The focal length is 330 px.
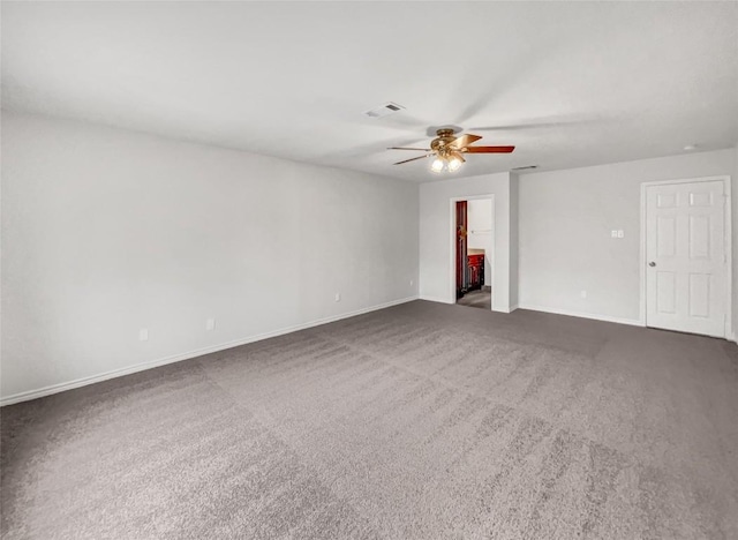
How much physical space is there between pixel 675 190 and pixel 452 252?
3.34 m

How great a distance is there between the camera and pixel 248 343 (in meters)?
4.36

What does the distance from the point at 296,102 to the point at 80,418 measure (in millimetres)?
3057

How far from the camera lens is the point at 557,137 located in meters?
3.66

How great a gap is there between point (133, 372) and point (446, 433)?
3.22 meters

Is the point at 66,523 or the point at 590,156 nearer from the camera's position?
the point at 66,523

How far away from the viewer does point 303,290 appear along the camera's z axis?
4.97 metres

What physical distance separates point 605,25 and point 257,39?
1.88 m

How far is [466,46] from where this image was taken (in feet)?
6.30

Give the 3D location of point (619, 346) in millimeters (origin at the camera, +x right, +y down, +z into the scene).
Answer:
(3069, 938, 4043)

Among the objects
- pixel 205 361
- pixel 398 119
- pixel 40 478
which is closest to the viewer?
pixel 40 478

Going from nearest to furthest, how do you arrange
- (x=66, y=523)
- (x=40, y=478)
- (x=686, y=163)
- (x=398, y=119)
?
(x=66, y=523) < (x=40, y=478) < (x=398, y=119) < (x=686, y=163)

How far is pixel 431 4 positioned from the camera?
158 centimetres

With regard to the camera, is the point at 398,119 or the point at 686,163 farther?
the point at 686,163

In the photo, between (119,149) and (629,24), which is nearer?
(629,24)

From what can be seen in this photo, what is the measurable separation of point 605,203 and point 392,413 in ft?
15.7

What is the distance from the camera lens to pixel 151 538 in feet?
5.05

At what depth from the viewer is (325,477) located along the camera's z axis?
1921 mm

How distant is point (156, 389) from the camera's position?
3.09 metres

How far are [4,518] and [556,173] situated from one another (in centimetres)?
692

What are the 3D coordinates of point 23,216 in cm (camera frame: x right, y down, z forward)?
(-298, -46, 286)

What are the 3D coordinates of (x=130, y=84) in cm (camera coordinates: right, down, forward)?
(-169, -132, 235)

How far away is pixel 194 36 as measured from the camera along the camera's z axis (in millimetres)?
1808
